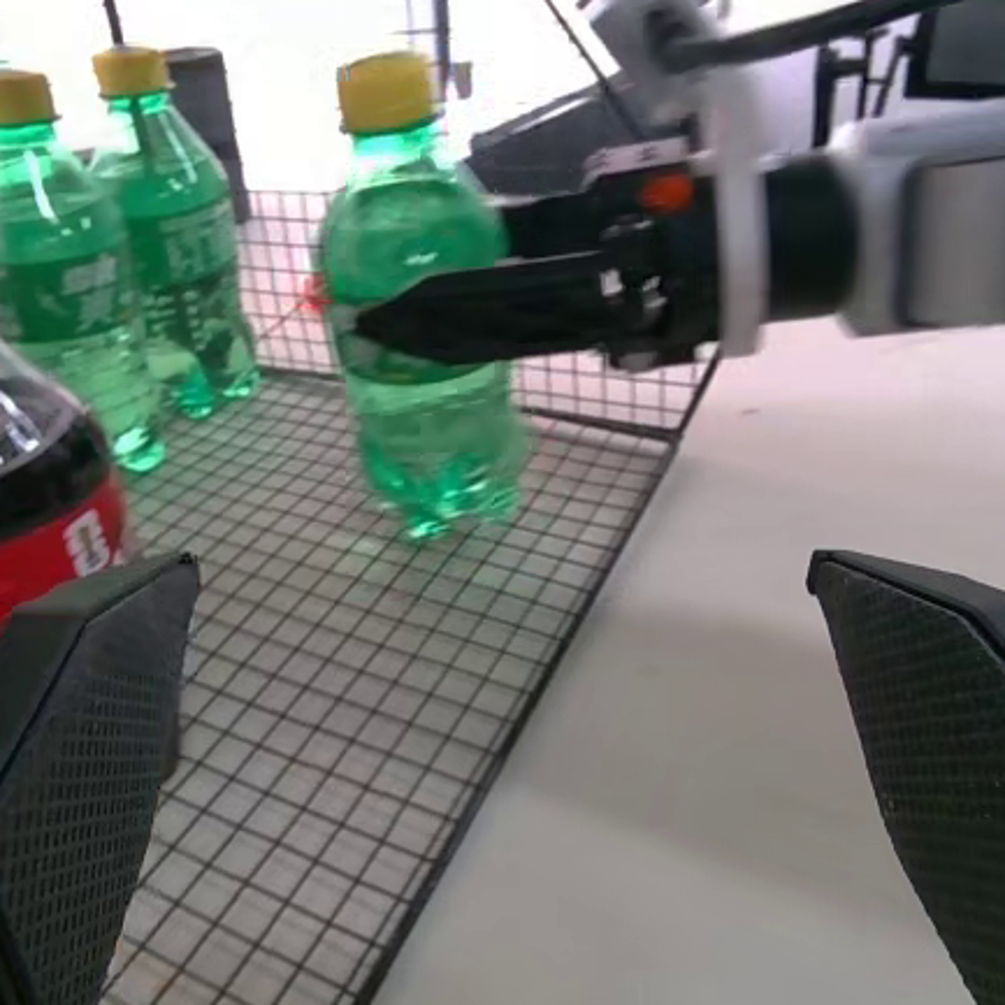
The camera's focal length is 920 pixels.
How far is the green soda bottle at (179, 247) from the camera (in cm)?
39.4
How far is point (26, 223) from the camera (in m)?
0.325
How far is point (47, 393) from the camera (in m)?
0.208
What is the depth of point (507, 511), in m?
0.353
